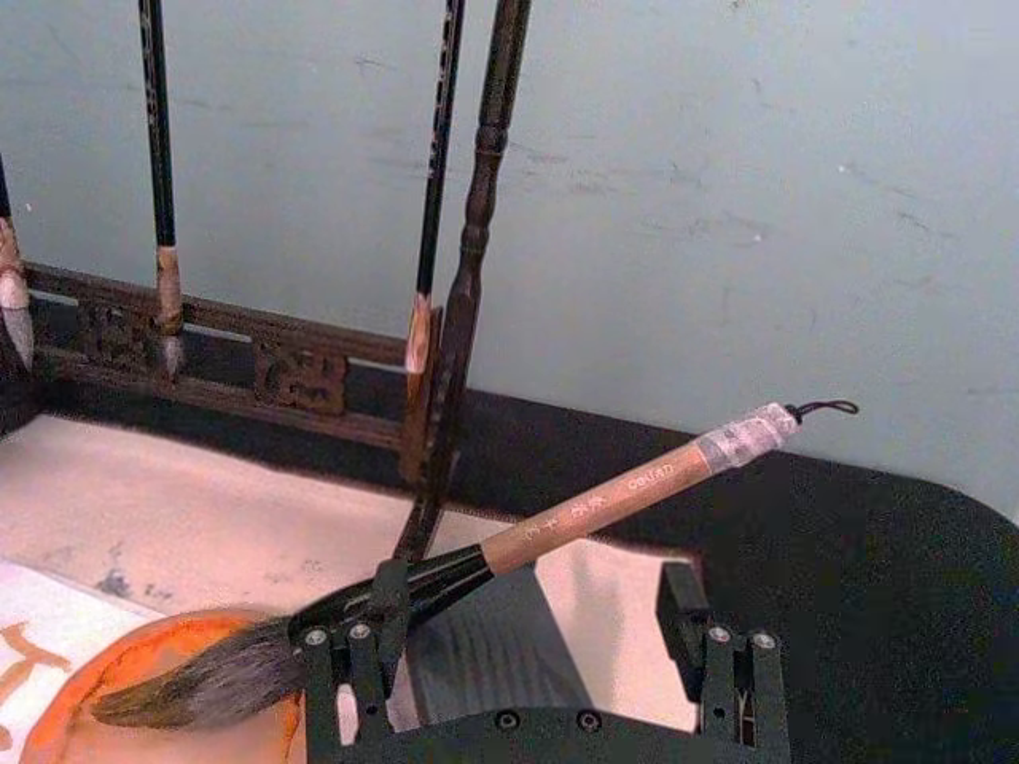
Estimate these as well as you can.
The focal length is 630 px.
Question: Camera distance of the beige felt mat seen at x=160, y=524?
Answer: 31.2 centimetres

